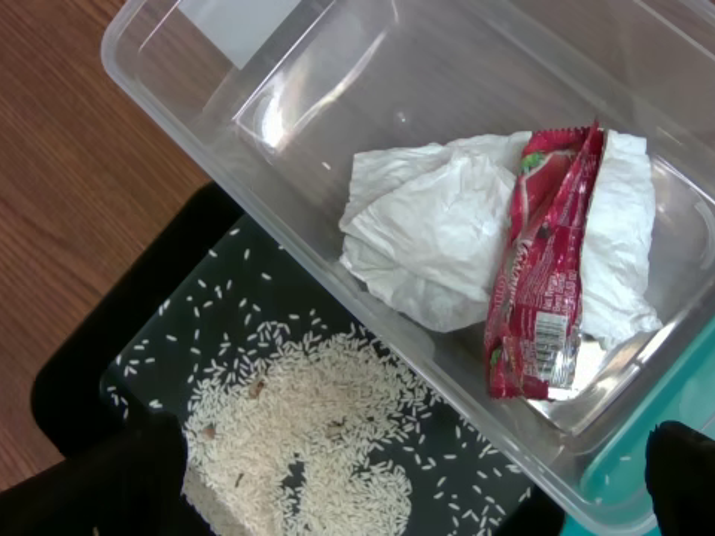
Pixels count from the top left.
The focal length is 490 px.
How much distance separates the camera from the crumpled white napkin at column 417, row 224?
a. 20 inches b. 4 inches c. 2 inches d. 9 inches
d
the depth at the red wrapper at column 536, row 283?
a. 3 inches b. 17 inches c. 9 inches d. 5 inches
c
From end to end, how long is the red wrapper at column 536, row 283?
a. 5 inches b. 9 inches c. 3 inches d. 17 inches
a
